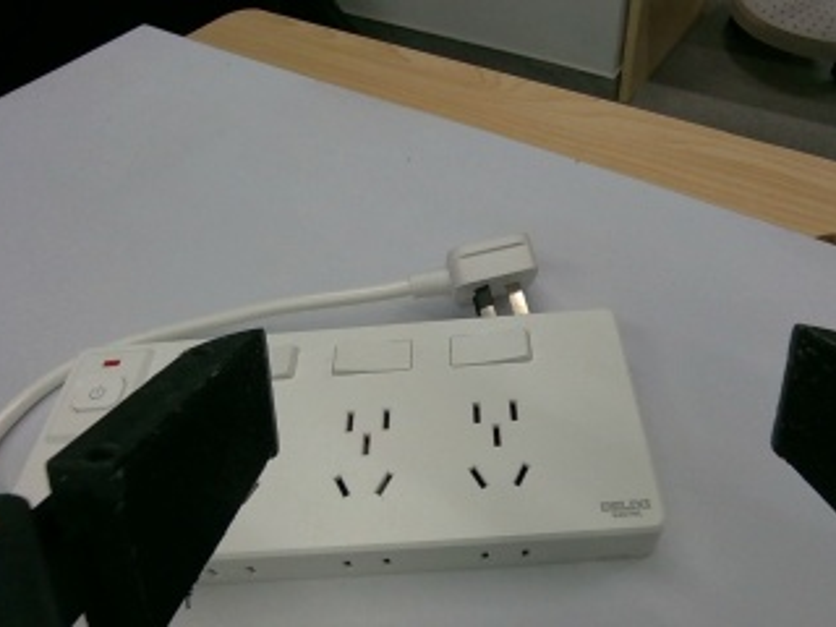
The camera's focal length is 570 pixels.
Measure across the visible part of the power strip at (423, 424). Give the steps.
Real size ~ 8.6 cm
Edges: (417, 325), (433, 567)
Size in the image = sqrt((433 - 417)**2 + (567 - 325)**2) = 243 px
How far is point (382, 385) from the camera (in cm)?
20.2
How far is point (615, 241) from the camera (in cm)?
27.5
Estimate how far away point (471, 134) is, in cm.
33.9
